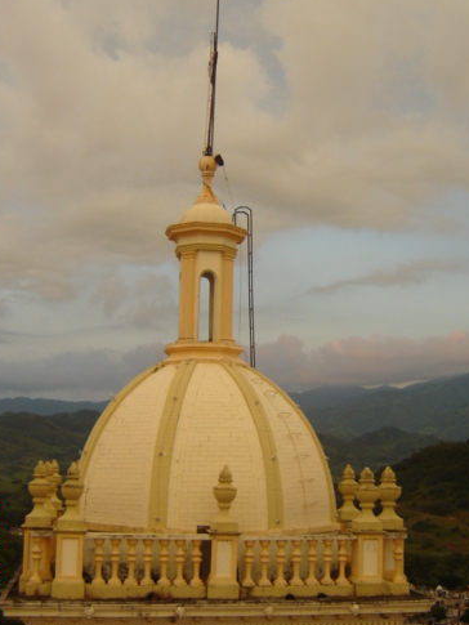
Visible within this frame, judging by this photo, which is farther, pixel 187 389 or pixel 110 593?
pixel 187 389

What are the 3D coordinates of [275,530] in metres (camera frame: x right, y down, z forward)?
(0.61, 3.29, 12.37)

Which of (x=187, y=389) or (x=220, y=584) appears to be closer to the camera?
(x=220, y=584)

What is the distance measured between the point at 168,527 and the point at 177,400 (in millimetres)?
2053

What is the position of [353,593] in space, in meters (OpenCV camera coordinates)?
(1.73, 4.07, 11.88)

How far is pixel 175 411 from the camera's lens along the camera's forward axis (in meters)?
13.0

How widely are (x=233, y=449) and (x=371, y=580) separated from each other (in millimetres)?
2782

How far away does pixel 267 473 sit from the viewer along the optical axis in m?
12.6

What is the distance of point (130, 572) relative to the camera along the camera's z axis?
1137 cm

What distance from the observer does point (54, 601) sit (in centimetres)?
1109

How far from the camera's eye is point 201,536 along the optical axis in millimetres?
11639

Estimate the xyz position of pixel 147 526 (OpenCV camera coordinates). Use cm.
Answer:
(-129, 317, 1214)

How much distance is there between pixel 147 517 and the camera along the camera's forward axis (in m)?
12.2

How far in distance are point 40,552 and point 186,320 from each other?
5.22 metres

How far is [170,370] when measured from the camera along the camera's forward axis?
1423cm

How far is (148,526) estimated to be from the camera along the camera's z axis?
12134 millimetres

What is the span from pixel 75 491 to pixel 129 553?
46.6 inches

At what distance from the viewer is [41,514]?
12.0 metres

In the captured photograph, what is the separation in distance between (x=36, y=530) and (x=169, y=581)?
2.09 m

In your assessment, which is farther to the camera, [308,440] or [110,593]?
[308,440]

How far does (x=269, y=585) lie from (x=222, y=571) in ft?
2.36
